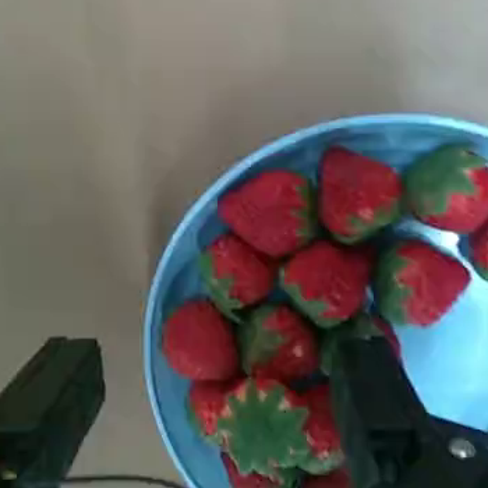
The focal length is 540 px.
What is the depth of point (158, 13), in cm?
22.8
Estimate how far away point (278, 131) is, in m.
0.224
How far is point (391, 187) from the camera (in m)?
0.189
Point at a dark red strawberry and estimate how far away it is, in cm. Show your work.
Pixel: (360, 188)
Edges: (358, 240), (361, 155)
Size in pixels = √((361 − 358)² + (240 − 155)²) = 85 px
Physical size ≈ 3.1 cm
Distance = focal length × physical size / size in pixels = 540 × 3.1 / 85 = 19.7 cm
